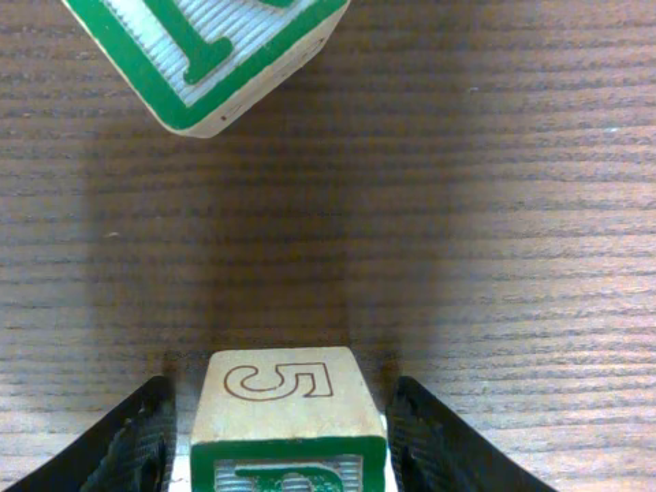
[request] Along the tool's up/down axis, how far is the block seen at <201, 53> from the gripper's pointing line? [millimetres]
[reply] 69mm up.
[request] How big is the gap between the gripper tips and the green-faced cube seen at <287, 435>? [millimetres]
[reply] 29mm.
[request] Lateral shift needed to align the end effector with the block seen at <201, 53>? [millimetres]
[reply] 8mm to the left.
